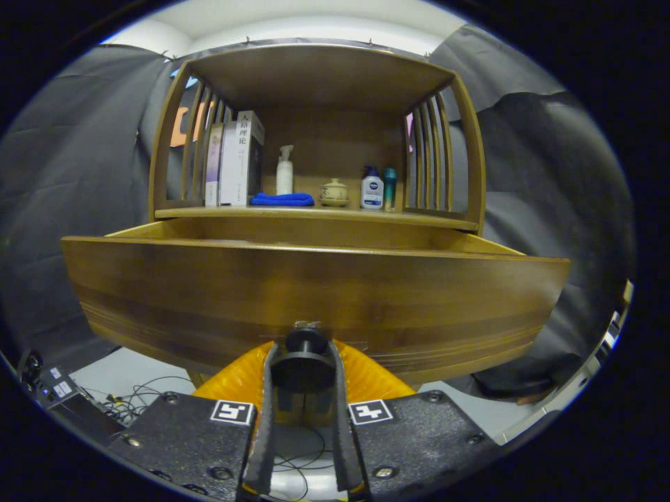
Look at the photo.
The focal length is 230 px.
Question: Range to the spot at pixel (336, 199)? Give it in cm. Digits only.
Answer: 58.6

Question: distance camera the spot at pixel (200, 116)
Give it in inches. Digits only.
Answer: 15.2

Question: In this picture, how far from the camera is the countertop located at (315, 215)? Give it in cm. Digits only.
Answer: 31.1

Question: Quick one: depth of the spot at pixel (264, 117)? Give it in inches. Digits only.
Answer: 22.6

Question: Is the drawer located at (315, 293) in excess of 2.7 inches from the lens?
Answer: Yes

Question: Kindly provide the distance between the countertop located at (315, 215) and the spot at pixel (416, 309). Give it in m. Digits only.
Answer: 0.203

